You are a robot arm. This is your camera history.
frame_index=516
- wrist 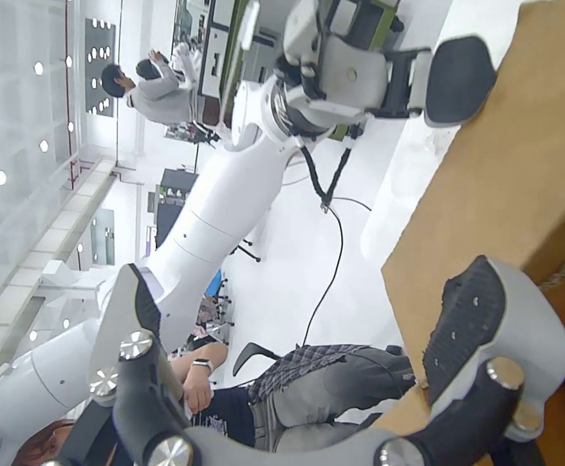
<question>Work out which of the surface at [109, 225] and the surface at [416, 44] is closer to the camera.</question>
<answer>The surface at [416, 44].</answer>
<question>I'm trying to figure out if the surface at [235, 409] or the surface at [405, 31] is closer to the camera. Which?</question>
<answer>The surface at [235, 409].</answer>
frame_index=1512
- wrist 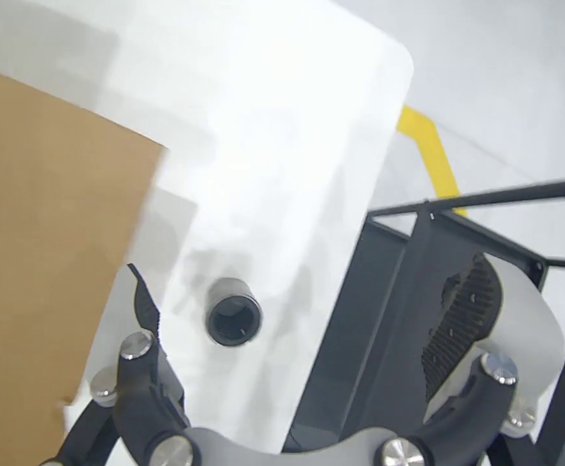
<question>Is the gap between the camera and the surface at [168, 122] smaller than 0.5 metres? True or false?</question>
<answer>True.</answer>
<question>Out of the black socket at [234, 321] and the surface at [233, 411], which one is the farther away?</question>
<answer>The surface at [233, 411].</answer>
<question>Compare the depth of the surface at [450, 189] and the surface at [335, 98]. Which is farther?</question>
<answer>The surface at [450, 189].</answer>
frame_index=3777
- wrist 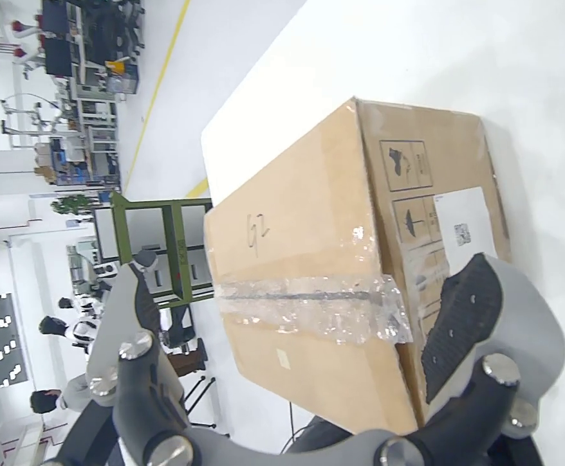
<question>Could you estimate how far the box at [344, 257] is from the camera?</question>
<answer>0.21 metres.</answer>
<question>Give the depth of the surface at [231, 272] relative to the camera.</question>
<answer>0.38 metres.</answer>
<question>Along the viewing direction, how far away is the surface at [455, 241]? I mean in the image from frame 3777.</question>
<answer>0.21 metres.</answer>
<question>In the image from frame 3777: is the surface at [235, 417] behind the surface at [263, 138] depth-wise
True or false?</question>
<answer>True.</answer>
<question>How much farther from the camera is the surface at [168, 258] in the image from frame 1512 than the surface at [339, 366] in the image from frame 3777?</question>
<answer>0.08 metres.</answer>
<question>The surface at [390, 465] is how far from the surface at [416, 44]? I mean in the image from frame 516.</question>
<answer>1.77 metres.</answer>
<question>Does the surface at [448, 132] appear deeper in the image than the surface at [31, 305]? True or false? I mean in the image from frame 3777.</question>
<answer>False.</answer>
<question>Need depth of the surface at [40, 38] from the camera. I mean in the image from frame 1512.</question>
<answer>0.28 metres.</answer>
